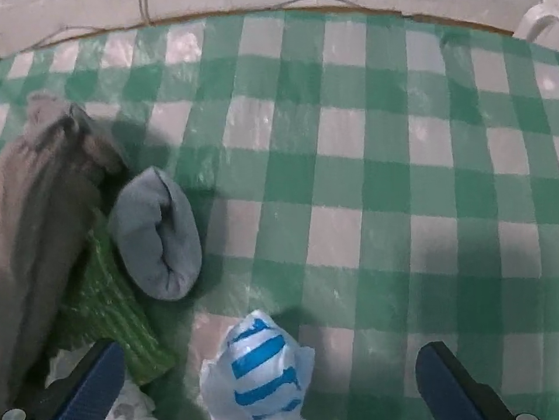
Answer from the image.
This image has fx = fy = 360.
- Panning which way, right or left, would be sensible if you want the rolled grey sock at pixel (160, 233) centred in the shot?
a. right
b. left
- b
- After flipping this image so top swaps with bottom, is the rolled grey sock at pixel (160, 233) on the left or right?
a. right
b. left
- b
